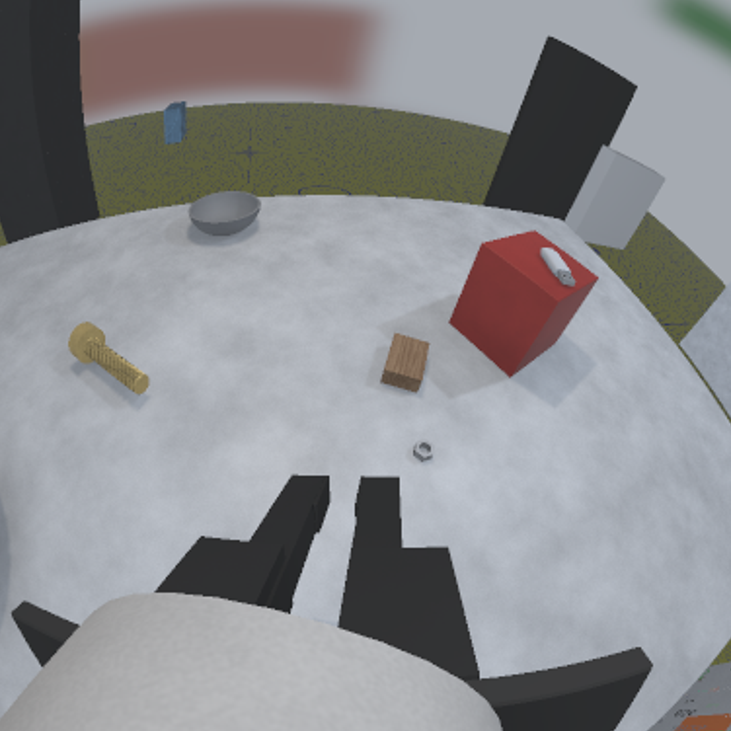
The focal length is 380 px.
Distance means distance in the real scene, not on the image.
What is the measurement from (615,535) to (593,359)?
19.8 centimetres

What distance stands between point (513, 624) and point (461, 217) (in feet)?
1.675

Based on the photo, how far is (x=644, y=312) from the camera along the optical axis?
1.514 ft

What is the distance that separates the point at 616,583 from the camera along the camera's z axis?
201mm

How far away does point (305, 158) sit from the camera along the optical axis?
2282 mm

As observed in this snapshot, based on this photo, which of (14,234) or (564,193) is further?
(564,193)

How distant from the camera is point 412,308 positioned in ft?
1.177

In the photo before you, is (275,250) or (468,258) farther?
(468,258)

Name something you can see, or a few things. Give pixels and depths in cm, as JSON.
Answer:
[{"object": "bolt", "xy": [90, 346], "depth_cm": 24.8}, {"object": "plug", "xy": [558, 266], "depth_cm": 27.2}, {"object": "box", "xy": [517, 301], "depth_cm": 28.2}, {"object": "nut", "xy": [423, 445], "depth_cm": 25.8}, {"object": "bowl", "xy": [225, 209], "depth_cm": 42.3}, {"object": "block", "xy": [406, 363], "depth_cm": 28.9}]

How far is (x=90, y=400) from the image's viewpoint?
0.242 meters

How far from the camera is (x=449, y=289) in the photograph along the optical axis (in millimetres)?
391

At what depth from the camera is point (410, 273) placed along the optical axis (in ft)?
1.306

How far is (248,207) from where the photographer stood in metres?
0.421

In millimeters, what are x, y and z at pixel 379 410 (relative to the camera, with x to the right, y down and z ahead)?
(10, 32, 276)

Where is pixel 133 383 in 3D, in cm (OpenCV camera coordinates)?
(-16.3, 0.9, 23.6)

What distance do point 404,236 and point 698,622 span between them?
20.07 inches

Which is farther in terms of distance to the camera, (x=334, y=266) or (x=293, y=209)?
(x=293, y=209)

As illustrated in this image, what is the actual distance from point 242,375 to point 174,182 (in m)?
2.193
